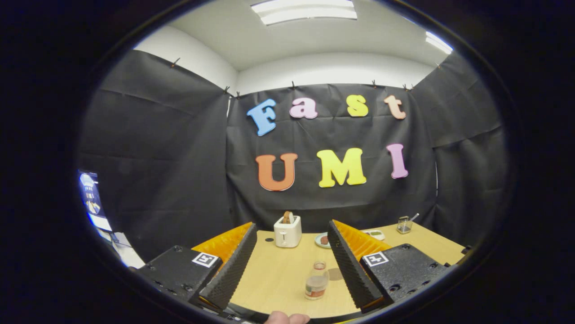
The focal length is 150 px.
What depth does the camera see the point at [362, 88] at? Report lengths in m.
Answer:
1.104
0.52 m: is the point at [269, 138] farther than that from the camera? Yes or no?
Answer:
Yes
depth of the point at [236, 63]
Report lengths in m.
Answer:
1.711
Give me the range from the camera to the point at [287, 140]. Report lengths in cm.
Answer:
111.9
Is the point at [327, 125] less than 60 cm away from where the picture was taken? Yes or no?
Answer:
No
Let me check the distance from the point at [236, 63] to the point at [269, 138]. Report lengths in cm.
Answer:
197.1
